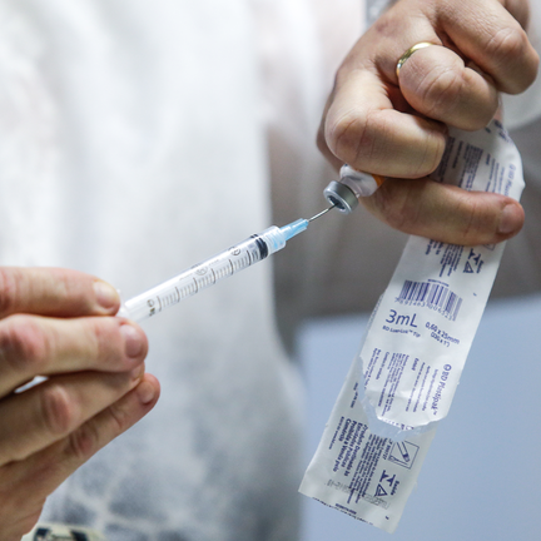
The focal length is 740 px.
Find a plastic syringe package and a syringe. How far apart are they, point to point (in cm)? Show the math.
Plastic syringe package: pixel (412, 350), depth ≈ 28.2 cm
Syringe: pixel (212, 269), depth ≈ 28.1 cm
Difference in the image plane ≈ 8.2 cm
Depth difference = 28.2 − 28.1 = 0.1 cm
Straight-line distance = √(difference in the image plane² + depth difference²) = √(8.2² + 0.1²) = 8.2 cm
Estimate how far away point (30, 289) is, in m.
0.223
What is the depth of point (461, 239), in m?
0.290
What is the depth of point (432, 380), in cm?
27.7
